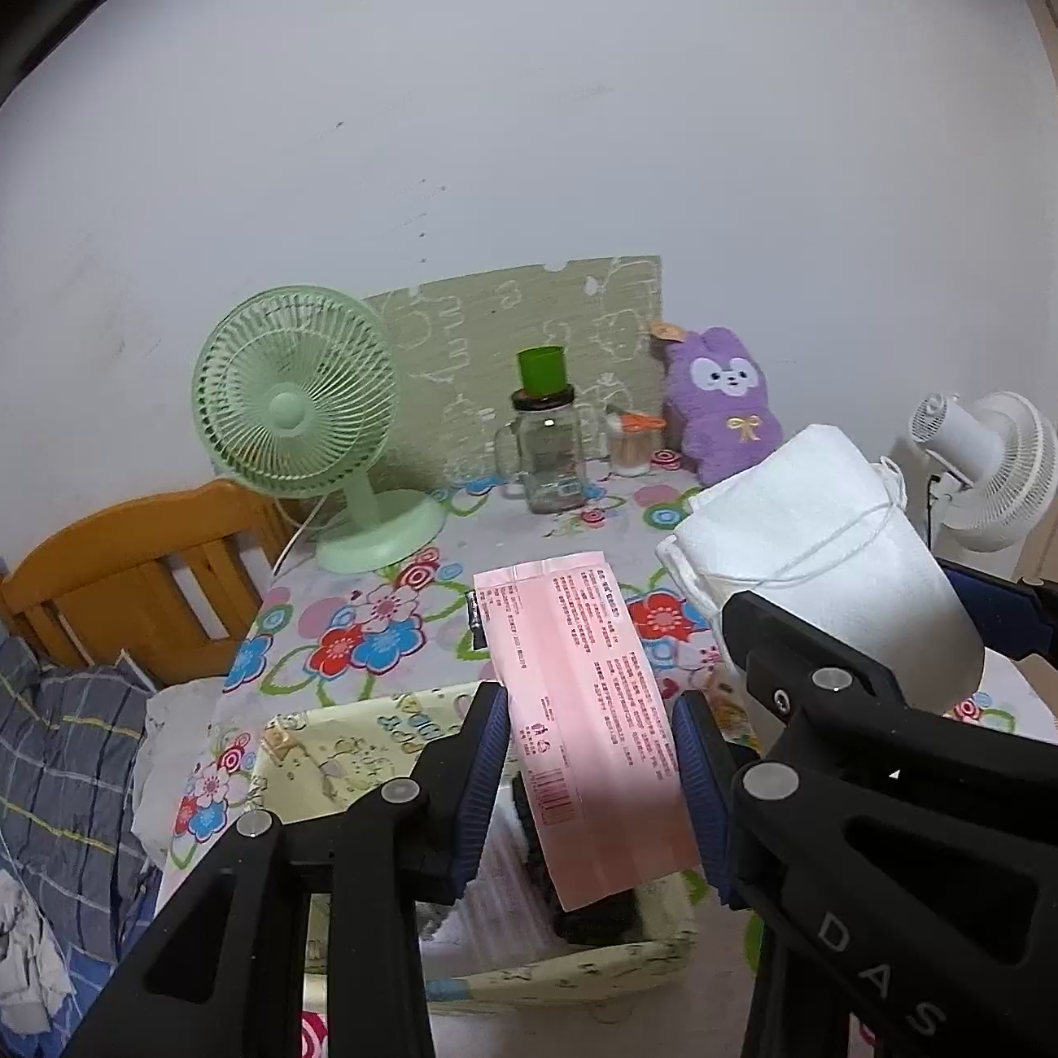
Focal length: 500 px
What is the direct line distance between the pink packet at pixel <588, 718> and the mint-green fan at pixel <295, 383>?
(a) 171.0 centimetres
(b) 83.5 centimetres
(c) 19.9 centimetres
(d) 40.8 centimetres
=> d
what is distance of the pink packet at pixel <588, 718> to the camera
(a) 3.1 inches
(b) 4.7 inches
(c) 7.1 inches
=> b
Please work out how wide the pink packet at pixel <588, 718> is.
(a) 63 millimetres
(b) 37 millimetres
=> b
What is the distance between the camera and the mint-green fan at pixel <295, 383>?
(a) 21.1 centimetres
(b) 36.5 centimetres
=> b
